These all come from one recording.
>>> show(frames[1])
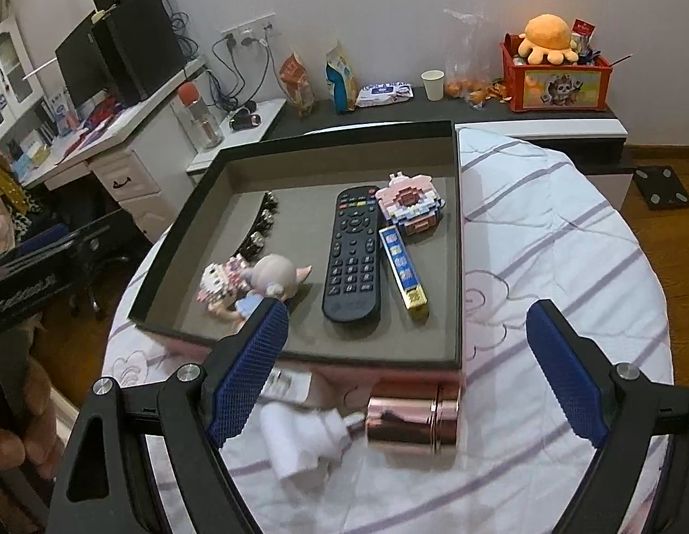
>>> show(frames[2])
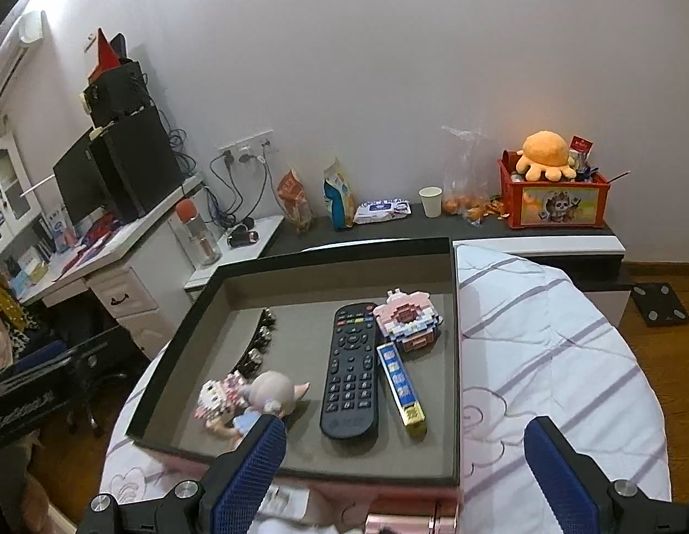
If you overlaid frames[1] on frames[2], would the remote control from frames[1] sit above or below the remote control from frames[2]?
above

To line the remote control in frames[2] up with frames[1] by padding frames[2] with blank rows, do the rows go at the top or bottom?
bottom

